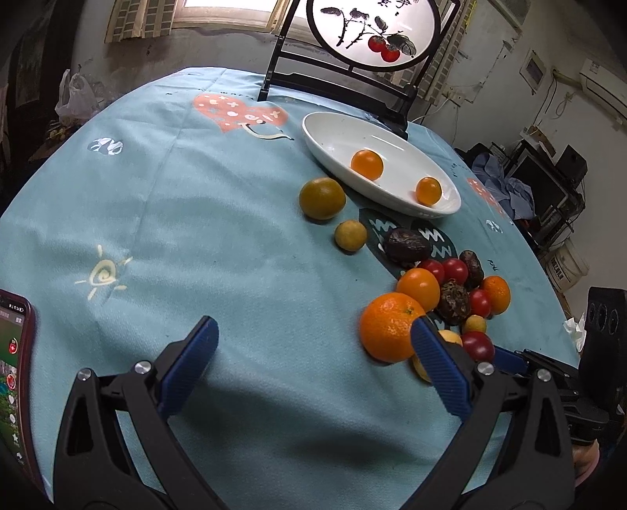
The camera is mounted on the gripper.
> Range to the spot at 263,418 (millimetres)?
Roughly 97mm
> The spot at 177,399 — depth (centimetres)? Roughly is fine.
Roughly 6cm
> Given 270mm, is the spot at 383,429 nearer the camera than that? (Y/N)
Y
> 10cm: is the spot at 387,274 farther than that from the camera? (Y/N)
Y
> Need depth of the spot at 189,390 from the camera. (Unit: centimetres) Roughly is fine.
Roughly 7cm
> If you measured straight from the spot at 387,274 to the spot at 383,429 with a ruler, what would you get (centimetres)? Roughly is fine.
Roughly 13cm
